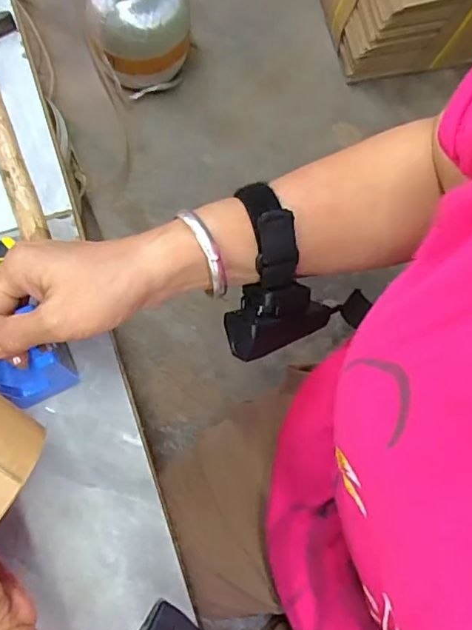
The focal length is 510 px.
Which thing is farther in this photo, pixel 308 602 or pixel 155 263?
pixel 308 602

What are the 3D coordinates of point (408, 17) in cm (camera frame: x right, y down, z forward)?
(35.6, -62.6, 114.2)

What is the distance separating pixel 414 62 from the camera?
1319 millimetres

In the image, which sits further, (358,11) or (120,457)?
(358,11)

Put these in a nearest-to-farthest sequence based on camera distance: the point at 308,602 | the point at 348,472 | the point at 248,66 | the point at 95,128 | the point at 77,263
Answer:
the point at 348,472
the point at 77,263
the point at 308,602
the point at 95,128
the point at 248,66

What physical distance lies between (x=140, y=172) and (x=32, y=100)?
770 mm

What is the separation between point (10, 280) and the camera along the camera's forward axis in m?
0.299

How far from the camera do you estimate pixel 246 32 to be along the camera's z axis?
1.360 m

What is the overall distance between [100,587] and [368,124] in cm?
124.6

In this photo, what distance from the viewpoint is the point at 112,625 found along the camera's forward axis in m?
0.343

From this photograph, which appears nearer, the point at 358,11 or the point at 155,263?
the point at 155,263

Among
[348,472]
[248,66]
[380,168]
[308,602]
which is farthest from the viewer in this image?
[248,66]

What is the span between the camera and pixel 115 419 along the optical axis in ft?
1.260

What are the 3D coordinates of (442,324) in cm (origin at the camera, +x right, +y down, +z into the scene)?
(7.9, 0.4, 20.8)

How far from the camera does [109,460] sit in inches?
14.67

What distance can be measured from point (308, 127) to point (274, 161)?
13.6cm

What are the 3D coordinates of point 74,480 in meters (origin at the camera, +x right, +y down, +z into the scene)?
(-0.122, 0.124, 0.367)

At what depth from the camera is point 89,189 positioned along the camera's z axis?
1.167m

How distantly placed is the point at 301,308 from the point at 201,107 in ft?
3.535

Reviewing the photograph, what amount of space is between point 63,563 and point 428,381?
11.32 inches

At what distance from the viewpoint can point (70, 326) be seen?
28.6 cm

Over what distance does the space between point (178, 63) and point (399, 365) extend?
1.212 m

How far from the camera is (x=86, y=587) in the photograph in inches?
13.56
